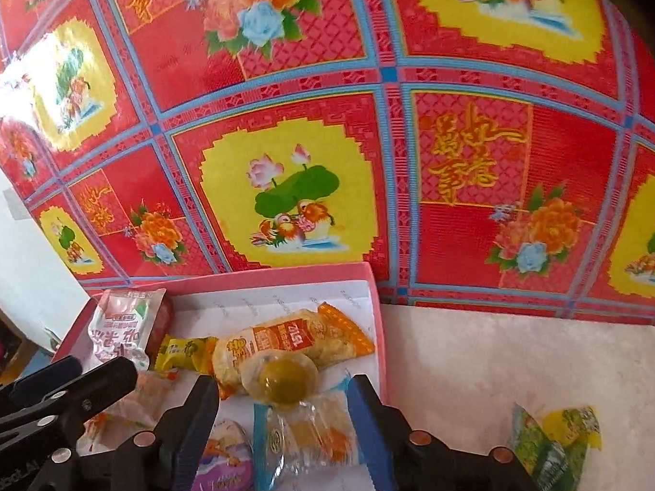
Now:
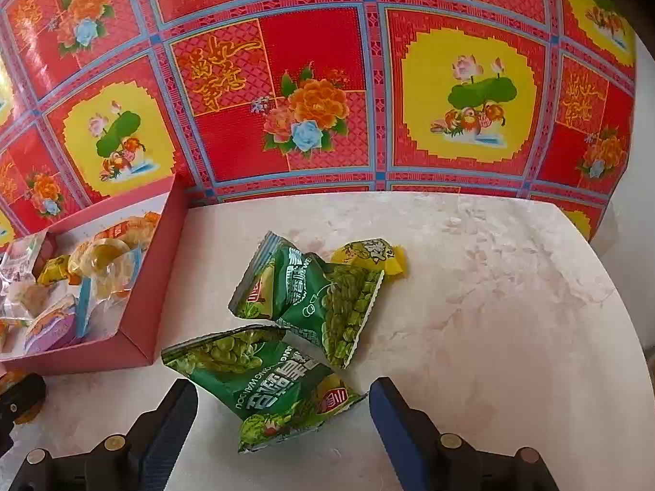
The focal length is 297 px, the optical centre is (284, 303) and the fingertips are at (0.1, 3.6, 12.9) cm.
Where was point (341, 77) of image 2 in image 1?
[583, 205]
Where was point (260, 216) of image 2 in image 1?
[466, 334]
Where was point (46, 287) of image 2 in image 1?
[169, 376]
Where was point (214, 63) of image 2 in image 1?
[468, 142]
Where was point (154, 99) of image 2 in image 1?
[368, 161]
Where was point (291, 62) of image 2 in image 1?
[549, 174]
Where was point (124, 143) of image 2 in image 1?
[303, 207]
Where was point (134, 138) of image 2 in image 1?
[321, 205]
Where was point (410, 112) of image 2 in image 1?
[617, 251]
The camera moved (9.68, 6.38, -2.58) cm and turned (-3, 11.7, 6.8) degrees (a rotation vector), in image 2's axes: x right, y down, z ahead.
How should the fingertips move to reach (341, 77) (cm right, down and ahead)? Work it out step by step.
Same point in image 1: (583, 205)
Lens distortion: too large to triangulate
Depth ≈ 14.1 cm
Right of the camera ≈ 3.5 cm
Down from the camera ≈ -13.9 cm
Offset = (right, down, depth) − fingertips = (3.5, -13.9, 14.1) − (0.1, 3.6, 12.9) = (3.4, -17.5, 1.2) cm
Between the fingers? no
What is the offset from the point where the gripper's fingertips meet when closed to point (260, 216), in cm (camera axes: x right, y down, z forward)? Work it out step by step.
Same point in image 1: (466, 334)
Lens distortion: too large to triangulate
Depth ≈ 19.9 cm
Right of the camera ≈ -1.7 cm
Down from the camera ≈ -6.0 cm
Offset = (right, down, depth) − fingertips = (-1.7, -6.0, 19.9) − (0.1, 3.6, 12.9) = (-1.8, -9.6, 7.0) cm
Between the fingers? no
